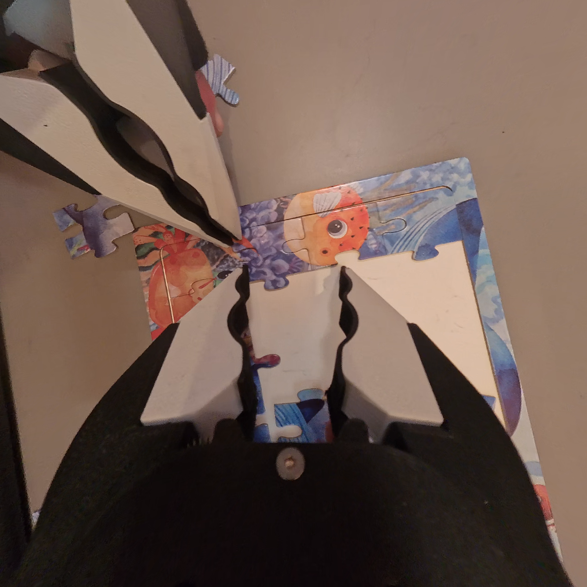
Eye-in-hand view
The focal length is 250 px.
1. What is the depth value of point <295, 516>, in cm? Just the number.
4.3
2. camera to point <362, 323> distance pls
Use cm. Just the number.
9.2
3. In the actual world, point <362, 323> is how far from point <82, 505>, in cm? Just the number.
8.5
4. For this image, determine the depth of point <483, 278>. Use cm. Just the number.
15.1
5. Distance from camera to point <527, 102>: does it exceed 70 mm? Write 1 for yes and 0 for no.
1
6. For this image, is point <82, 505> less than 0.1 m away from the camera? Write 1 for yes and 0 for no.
1
